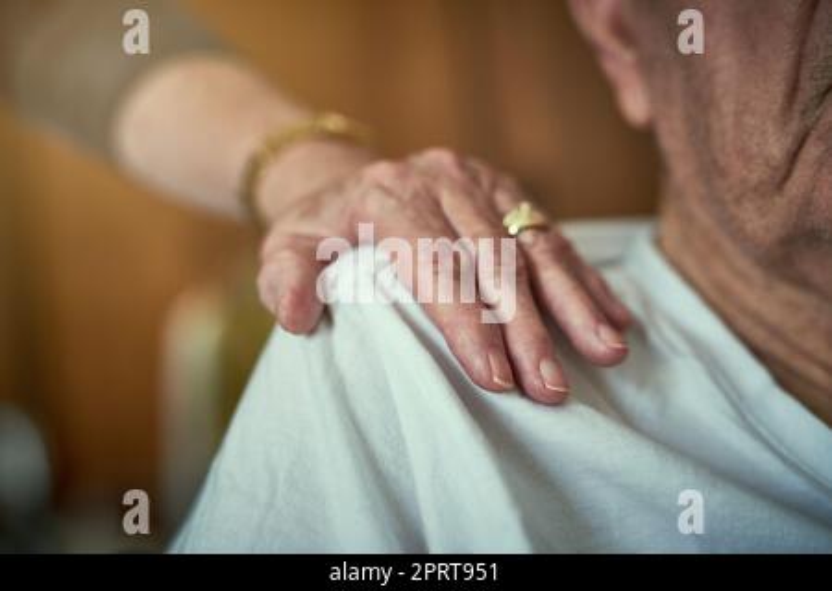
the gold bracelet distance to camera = 68.4 centimetres
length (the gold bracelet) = 6.2 centimetres
